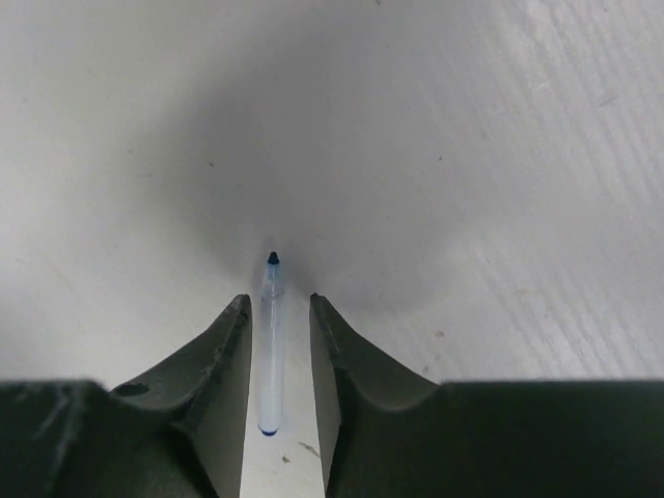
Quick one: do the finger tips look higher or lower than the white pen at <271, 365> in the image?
higher
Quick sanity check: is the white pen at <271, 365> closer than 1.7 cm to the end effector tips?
nope
